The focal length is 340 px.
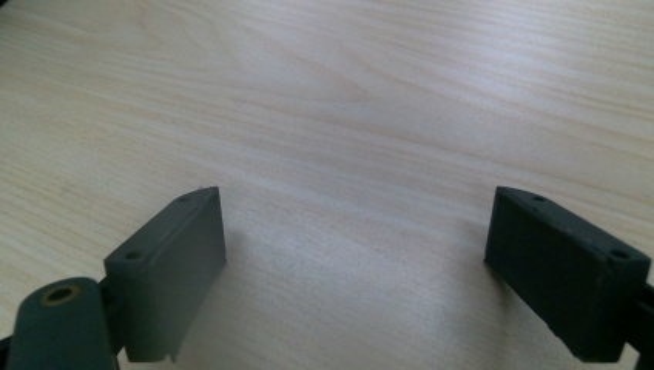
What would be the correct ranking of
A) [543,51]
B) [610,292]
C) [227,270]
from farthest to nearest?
[543,51]
[227,270]
[610,292]

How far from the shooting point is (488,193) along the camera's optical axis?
0.130 metres

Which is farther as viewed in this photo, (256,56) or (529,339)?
(256,56)

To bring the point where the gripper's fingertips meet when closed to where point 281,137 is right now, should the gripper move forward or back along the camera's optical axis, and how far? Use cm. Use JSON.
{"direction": "forward", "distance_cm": 3.2}

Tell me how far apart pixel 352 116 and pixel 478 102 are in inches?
2.24

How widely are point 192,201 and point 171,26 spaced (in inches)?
5.39

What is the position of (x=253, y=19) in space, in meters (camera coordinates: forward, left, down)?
(0.179, 0.039, -0.089)

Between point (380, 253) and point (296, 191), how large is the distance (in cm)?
4.0

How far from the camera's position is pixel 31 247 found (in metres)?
0.128

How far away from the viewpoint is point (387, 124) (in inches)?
5.73

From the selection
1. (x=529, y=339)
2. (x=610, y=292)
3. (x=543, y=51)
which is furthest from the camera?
(x=543, y=51)

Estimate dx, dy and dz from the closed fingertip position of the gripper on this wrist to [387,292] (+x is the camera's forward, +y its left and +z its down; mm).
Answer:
(3, -12, 31)

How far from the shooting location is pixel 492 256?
0.332 feet

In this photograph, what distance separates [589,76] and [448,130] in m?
0.076

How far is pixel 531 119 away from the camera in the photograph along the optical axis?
0.144 metres

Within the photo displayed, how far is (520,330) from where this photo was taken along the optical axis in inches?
3.83

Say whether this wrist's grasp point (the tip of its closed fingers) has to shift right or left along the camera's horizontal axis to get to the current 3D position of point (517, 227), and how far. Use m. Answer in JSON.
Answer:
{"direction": "right", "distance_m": 0.039}

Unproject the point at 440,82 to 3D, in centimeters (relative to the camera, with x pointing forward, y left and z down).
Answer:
(15.5, -5.3, -4.7)

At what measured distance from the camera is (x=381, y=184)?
0.437 ft

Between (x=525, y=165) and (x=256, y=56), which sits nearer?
(x=525, y=165)

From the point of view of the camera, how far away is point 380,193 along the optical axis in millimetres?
132

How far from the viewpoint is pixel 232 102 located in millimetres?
154

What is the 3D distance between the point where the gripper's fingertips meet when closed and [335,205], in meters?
0.019

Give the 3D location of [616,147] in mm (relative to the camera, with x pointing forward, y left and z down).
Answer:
(137, -119, -15)

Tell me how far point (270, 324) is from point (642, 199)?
14.5 cm

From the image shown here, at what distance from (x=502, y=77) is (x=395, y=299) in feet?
0.373
